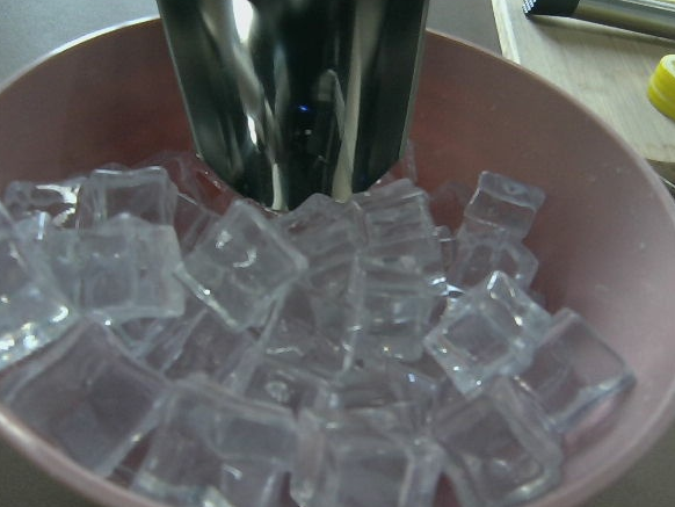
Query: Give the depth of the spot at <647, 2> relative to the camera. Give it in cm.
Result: Seen from the camera, the spot at <647, 2> lies at a depth of 43.1 centimeters.
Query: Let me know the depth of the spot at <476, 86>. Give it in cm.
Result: The spot at <476, 86> appears at a camera distance of 22.9 centimeters.
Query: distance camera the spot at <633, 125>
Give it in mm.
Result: In camera coordinates, the spot at <633, 125> has a depth of 350 millimeters.
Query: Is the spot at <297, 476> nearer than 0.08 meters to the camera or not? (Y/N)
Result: N
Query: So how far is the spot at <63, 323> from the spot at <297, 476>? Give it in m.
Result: The real-world distance between the spot at <63, 323> and the spot at <297, 476> is approximately 0.071 meters.
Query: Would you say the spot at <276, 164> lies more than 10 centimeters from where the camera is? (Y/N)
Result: Y
